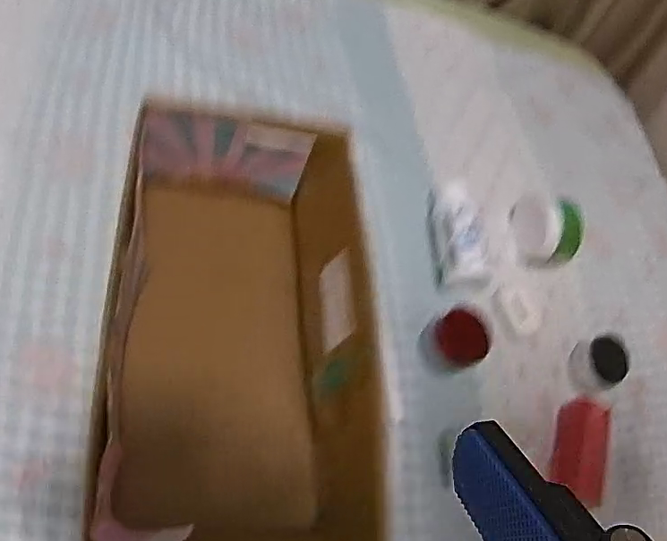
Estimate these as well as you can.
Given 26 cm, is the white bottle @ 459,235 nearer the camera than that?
no
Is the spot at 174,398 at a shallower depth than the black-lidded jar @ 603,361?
yes
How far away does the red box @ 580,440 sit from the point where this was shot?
0.442 m
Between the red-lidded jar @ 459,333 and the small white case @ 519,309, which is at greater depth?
the small white case
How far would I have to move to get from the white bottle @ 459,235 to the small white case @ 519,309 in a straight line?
0.095 m
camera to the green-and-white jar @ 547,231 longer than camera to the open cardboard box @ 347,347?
yes
